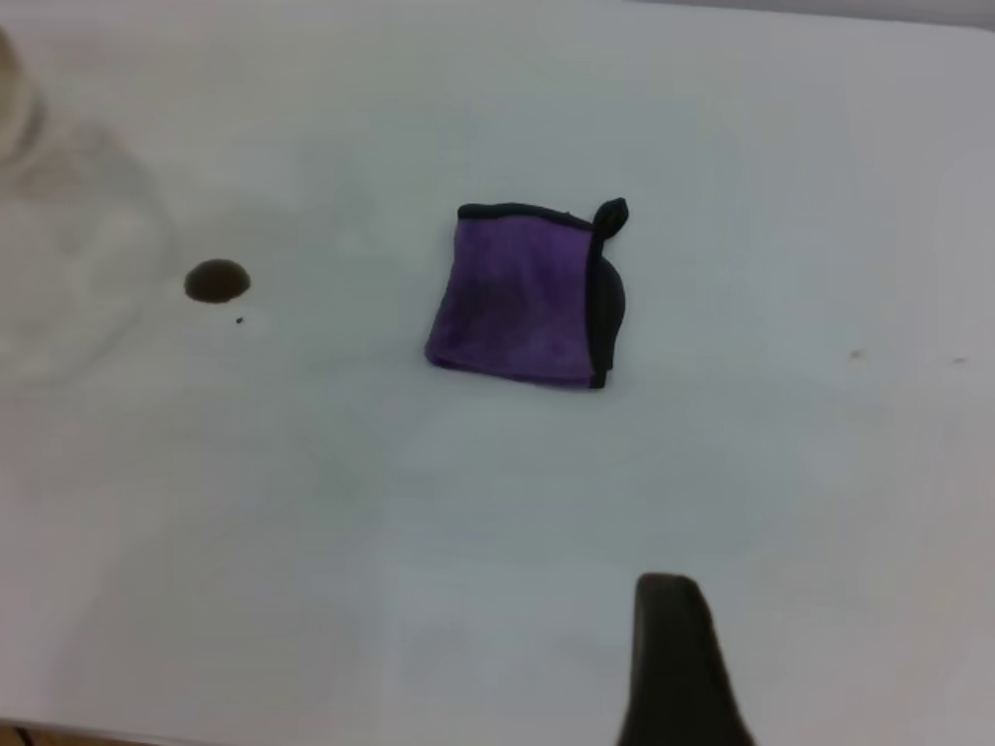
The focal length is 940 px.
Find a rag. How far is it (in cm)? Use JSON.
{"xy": [521, 296], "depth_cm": 58.0}
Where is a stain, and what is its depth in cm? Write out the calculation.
Position in the image: (216, 280)
Edges: (185, 281), (251, 281)
Size in pixels = 251 - 185 = 66 px
True size ≈ 4.1 cm
Distance from the camera = focal length * true size / size in pixels = 940 * 4.1 / 66 = 58.4 cm
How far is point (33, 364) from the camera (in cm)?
56.4
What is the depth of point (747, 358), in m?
0.561
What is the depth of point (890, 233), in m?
0.610
